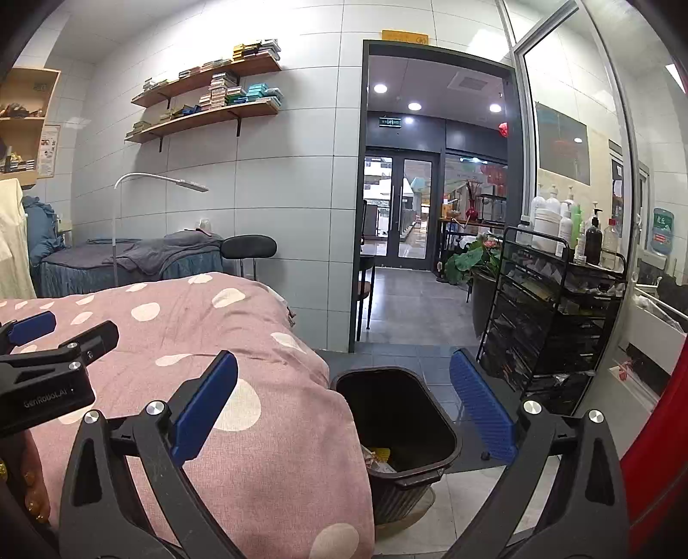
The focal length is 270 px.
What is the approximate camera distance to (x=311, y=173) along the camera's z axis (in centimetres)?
135.9

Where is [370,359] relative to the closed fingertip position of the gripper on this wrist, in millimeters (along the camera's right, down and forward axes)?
(153, 457, 1427)

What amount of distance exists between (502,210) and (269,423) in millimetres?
4939

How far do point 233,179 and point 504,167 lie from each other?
4572 mm

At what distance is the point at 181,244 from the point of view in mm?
1076

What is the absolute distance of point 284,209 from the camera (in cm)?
142.4

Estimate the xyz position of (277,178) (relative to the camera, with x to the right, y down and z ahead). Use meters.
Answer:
(-0.380, -0.562, 1.382)

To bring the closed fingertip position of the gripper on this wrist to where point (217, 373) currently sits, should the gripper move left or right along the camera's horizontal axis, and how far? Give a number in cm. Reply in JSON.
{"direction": "left", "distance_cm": 5.1}

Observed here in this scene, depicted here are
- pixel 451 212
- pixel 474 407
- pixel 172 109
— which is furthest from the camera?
pixel 451 212

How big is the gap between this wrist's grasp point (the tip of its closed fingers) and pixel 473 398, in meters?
0.065

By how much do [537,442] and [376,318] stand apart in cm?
250.9

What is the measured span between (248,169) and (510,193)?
1591 millimetres

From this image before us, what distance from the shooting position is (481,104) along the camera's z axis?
2841mm

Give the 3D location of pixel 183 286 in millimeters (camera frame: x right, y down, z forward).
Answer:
(-381, 19, 541)

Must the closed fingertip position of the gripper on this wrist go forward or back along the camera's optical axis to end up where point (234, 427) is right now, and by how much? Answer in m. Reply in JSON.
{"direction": "forward", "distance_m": 0.061}

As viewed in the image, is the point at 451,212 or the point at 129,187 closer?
the point at 129,187

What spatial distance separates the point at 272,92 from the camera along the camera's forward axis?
44.75 inches

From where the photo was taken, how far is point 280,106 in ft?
4.147

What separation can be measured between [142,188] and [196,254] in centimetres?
105.8

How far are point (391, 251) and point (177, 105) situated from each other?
3.917 m

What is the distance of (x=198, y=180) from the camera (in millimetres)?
1420

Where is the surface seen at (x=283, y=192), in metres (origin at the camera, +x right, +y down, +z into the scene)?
(-0.349, -0.482, 1.401)

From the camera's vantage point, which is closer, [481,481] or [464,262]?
[481,481]

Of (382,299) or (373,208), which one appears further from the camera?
(373,208)

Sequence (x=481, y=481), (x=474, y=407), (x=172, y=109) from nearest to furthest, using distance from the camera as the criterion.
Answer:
(x=474, y=407), (x=481, y=481), (x=172, y=109)

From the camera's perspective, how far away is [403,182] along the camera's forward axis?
4208 mm

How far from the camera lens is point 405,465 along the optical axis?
55.1 centimetres
